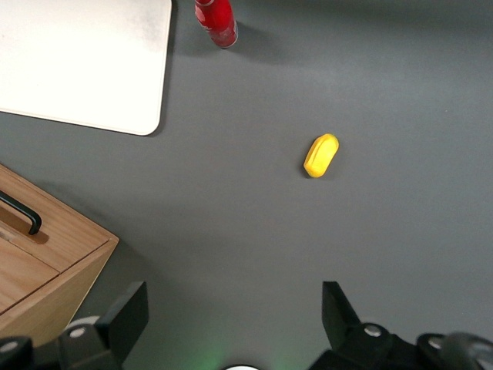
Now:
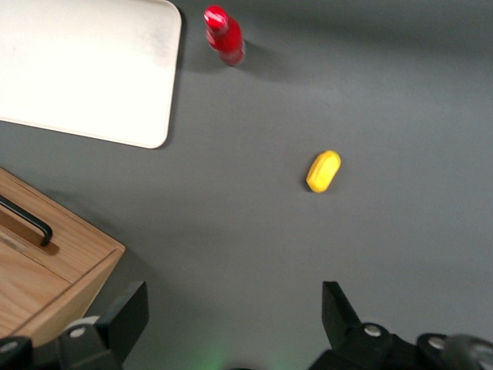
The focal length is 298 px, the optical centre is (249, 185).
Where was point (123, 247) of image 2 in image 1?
[117, 238]
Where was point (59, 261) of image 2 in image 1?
[48, 250]
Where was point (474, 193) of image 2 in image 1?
[480, 177]
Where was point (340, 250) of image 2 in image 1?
[340, 238]
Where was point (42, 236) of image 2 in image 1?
[30, 224]
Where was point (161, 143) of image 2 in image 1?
[153, 130]
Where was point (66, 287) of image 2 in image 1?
[54, 276]
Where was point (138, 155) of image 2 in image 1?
[130, 143]
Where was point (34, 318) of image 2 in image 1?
[17, 306]
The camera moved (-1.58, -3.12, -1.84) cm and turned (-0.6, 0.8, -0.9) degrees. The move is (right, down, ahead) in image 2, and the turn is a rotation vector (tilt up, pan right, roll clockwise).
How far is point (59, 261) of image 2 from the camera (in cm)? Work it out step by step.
Same point in image 1: (48, 250)
Lens distortion: small
With the camera's turn undone = (48, 250) rotated by (0.6, -0.8, 0.9) degrees = (41, 244)
Shift in x = 41 - 59 = -18 px
Pixels from centre = 41 - 249 = -208 px
Depth = (focal length * move right - pixels from centre * move ahead) / shift = (298 * (-1.58) - (-208) * (-1.84)) / (-18) = (-470.84 - 382.72) / (-18) = -853.56 / (-18) = 47.4 cm
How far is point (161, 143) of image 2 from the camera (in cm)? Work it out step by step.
Same point in image 1: (153, 130)
Lens distortion: small
With the camera's turn undone = (153, 130) rotated by (0.6, -0.8, 0.9) degrees = (149, 125)
Shift in y = 125 - 143 = -18 px
Pixels from centre = 125 - 185 = -60 px
Depth = (focal length * move down - pixels from centre * move ahead) / shift = (298 * (-3.12) - (-60) * (-1.84)) / (-18) = (-929.76 - 110.4) / (-18) = -1040.16 / (-18) = 57.8 cm
